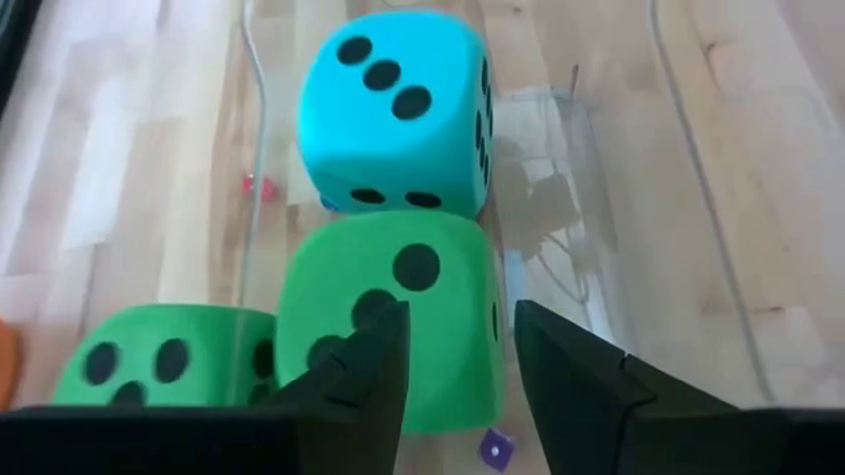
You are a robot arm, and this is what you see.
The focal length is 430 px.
Question: State whether the teal die at (394, 112) appears left or right of the gripper.
Answer: left

Question: how far is the teal die at (394, 112) in front of gripper along the direction its pointing
Answer: roughly 8.6cm

Question: In this camera frame, is the teal die at (394, 112) above or below where the gripper is pointing, i.e. should it move up or down?
Answer: up

